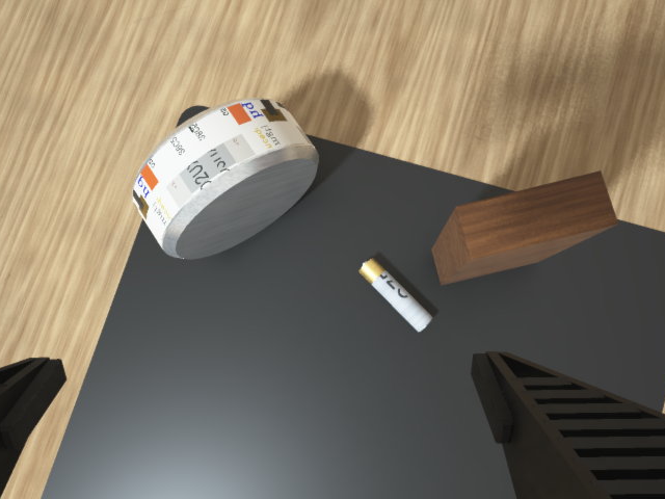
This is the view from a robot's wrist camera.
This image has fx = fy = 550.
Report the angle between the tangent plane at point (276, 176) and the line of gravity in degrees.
0
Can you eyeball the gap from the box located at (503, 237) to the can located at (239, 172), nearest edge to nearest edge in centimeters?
7
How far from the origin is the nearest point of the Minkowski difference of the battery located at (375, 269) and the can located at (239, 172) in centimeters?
5
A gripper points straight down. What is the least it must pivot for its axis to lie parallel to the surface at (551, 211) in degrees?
90
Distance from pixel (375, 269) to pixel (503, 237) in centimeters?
10
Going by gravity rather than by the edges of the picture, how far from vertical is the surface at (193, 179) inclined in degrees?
78
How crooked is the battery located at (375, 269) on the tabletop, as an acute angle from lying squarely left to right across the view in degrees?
46
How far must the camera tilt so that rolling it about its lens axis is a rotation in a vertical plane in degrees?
80
